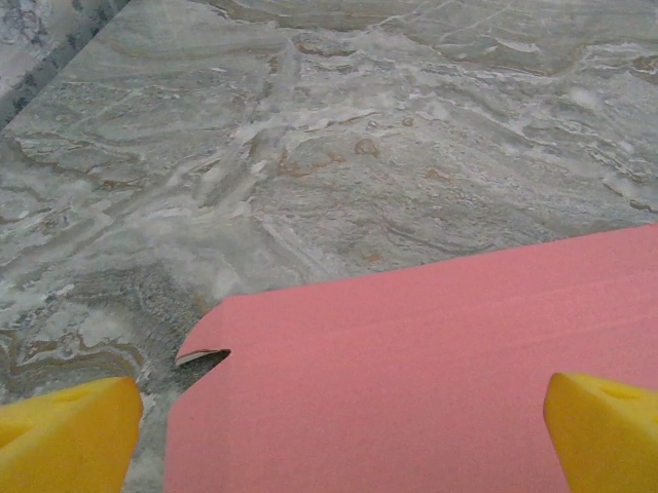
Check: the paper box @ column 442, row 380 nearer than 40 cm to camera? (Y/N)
Y.
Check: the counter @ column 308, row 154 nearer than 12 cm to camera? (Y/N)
N.
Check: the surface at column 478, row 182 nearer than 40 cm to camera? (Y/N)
Y.
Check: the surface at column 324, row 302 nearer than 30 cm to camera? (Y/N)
Y.
